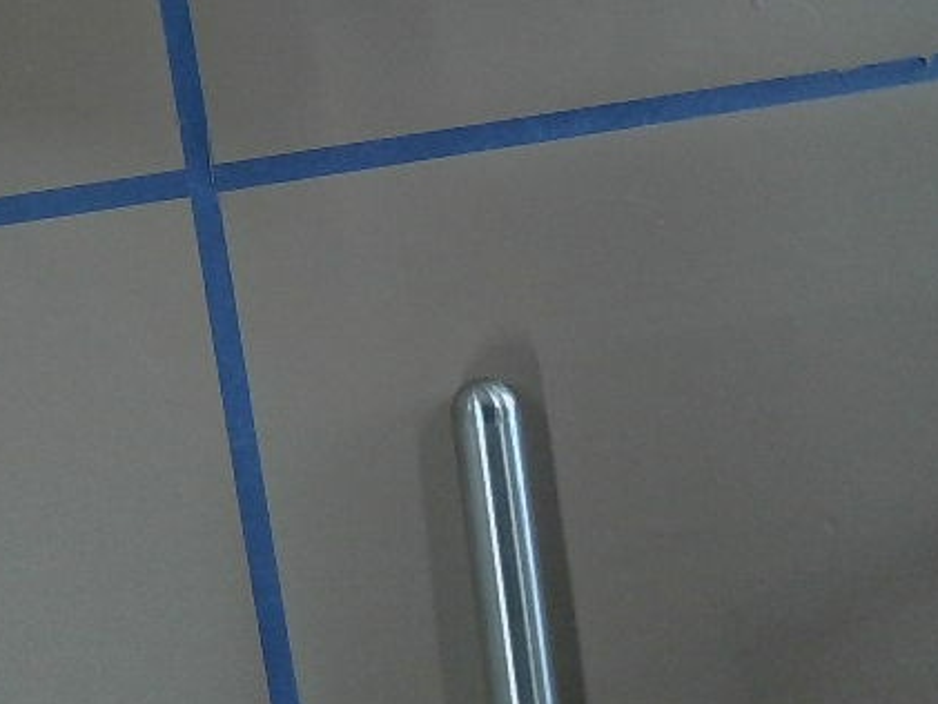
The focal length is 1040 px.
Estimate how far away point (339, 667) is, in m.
0.366
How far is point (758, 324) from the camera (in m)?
0.375
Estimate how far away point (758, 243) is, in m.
0.374
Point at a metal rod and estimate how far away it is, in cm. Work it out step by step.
Position in the image: (486, 406)
Opposite edges: (474, 561), (538, 553)
Span in the image = √((538 - 474)² + (561 - 553)²) = 64 px
Actual span ≈ 2.2 cm
Distance from the camera = focal length × actual span / span in the image = 1040 × 2.2 / 64 = 35.8 cm
